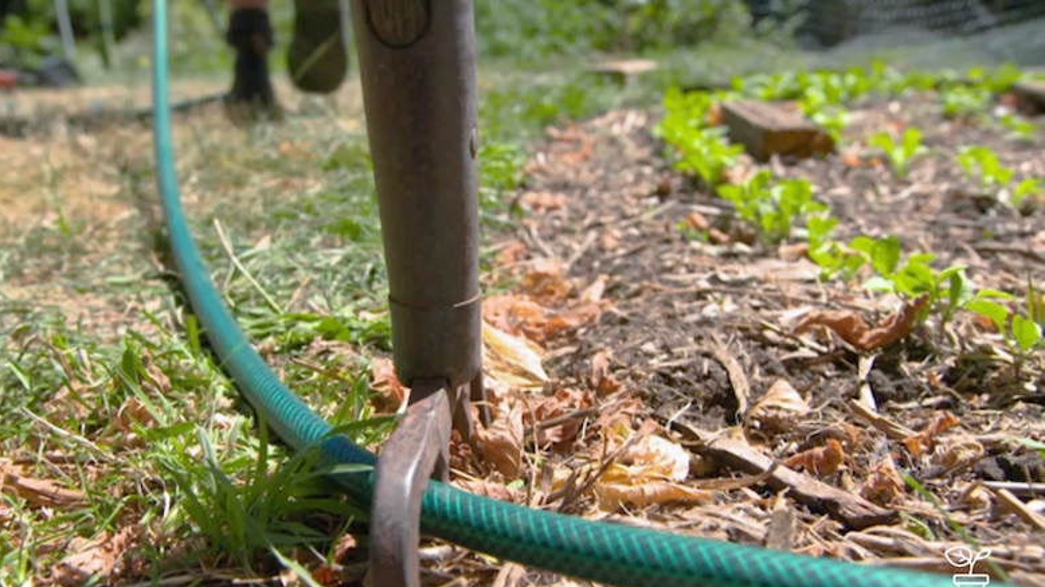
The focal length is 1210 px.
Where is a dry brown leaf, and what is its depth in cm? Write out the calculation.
Position in the image: (861, 327)
Edge pixels: (794, 329), (915, 321)
Apparent size = √((915 − 794)² + (329 − 321)²) = 121 px
Actual size ≈ 7.1 cm
Depth = focal length × actual size ÷ apparent size = 1210 × 7.1 ÷ 121 = 71.0 cm
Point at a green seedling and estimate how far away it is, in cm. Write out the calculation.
Position in the image: (915, 277)
Edge pixels: (852, 243), (966, 304)
Apparent size = √((966 − 852)² + (304 − 243)²) = 129 px
Actual size ≈ 7.7 cm
Depth = focal length × actual size ÷ apparent size = 1210 × 7.7 ÷ 129 = 72.2 cm
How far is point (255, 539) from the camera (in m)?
0.556
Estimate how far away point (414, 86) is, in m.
0.532
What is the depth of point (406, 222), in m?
0.559
